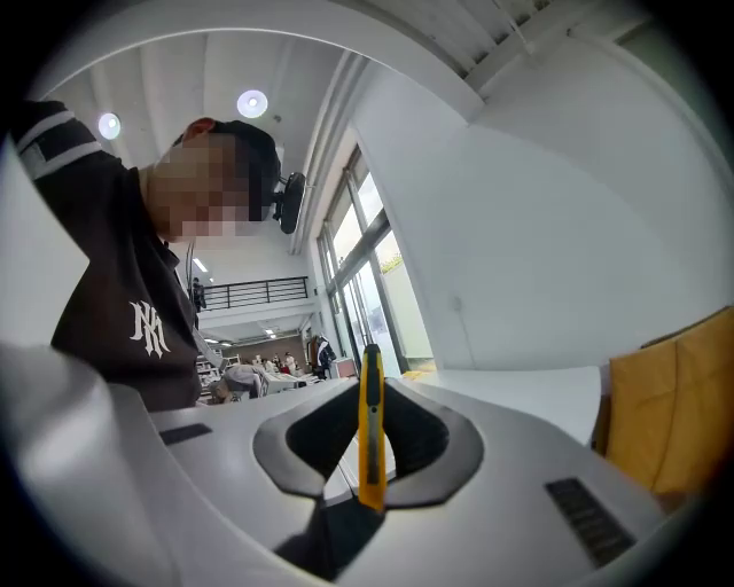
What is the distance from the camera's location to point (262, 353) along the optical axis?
674.8cm

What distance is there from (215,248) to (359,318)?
587.0 centimetres

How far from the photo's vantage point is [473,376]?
101.4 centimetres

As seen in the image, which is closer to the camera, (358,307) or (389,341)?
(389,341)

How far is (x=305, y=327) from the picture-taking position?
272.84 inches

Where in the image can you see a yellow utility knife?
[371,420]

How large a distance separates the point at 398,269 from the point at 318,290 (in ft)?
10.48

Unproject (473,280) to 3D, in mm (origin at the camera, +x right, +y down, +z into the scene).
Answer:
(749, -81, 1141)

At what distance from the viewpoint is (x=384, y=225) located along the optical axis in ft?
7.69

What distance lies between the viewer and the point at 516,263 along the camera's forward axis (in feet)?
2.83

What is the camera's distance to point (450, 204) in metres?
1.20

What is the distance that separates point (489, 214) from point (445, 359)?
1.20 metres

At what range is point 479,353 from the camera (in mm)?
1125

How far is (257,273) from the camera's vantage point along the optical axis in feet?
17.41

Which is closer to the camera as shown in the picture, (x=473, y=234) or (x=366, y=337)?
(x=473, y=234)

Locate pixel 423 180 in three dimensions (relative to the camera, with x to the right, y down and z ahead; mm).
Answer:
(491, -1004, 1369)

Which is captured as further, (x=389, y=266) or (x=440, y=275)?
(x=389, y=266)

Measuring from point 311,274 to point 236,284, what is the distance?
99.77 inches
